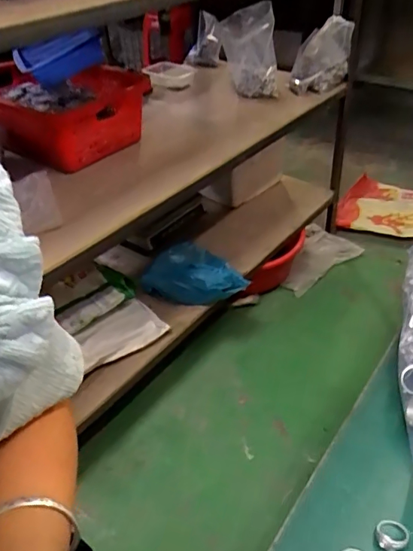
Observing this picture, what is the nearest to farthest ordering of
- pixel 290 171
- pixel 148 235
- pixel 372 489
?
1. pixel 372 489
2. pixel 148 235
3. pixel 290 171

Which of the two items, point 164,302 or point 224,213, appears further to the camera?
point 224,213

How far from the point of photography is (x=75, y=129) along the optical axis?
1102 millimetres

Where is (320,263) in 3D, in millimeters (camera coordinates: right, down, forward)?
(404, -44, 1687)

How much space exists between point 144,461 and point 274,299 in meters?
0.664

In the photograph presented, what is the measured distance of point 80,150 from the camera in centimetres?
110.6

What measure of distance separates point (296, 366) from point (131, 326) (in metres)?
0.498

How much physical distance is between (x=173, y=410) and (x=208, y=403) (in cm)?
9.6

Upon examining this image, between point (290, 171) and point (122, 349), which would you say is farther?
point (290, 171)

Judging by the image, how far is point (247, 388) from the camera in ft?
4.282

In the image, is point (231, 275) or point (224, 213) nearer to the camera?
point (231, 275)

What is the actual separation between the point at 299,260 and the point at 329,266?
0.112 metres

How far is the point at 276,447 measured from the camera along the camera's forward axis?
1188 mm

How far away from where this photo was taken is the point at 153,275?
1311 millimetres

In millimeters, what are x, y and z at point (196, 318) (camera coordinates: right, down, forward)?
(-26, 112, 1243)

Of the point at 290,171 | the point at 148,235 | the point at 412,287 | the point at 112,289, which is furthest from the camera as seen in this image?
the point at 290,171

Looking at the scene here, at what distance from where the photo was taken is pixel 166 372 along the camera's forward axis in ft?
4.249

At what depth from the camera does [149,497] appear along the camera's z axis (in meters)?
1.080

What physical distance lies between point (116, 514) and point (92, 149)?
82.7 cm

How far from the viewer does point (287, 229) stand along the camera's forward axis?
1544 mm

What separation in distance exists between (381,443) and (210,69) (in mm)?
1612

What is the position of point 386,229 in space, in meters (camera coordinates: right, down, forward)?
(0.654, -0.165, 1.728)

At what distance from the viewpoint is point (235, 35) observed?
1.476 m
